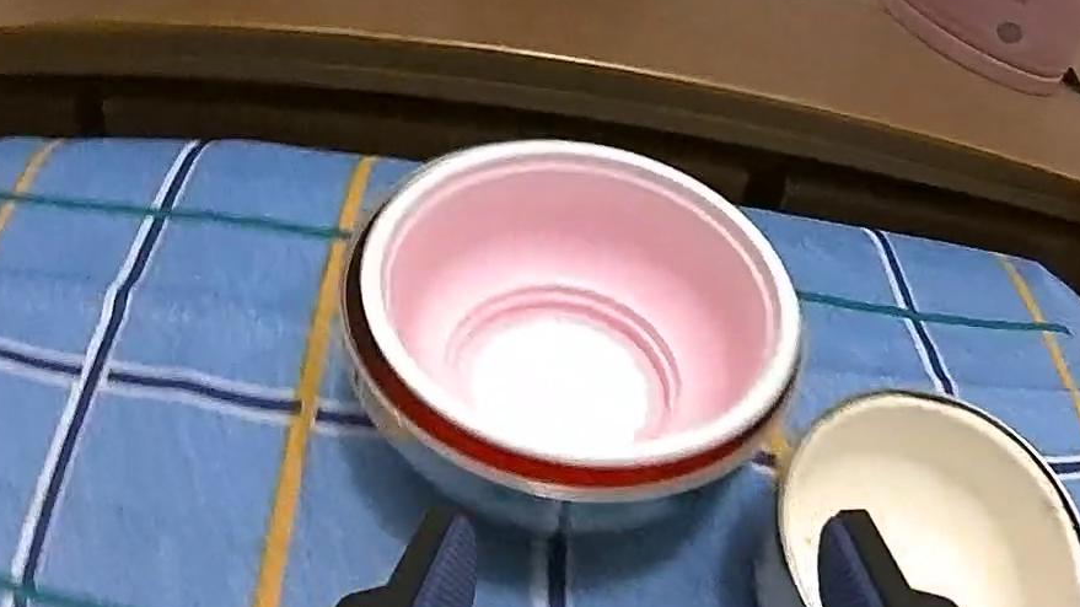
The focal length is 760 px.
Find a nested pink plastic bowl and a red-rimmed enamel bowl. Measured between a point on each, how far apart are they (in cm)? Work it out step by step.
Nested pink plastic bowl: pixel (574, 272), depth ≈ 25.1 cm
Red-rimmed enamel bowl: pixel (568, 468), depth ≈ 16.1 cm
Offset across the image ≈ 5.0 cm
Depth offset = 25.1 − 16.1 = 9.0 cm
Straight-line distance = √(offset across the image² + depth offset²) = √(5.0² + 9.0²) = 10.3 cm
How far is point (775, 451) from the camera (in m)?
0.255
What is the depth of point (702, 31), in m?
0.364
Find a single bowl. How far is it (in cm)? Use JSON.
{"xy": [943, 530], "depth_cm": 22.8}
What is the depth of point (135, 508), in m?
0.184
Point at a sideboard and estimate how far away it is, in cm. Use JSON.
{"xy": [340, 1], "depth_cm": 30.7}
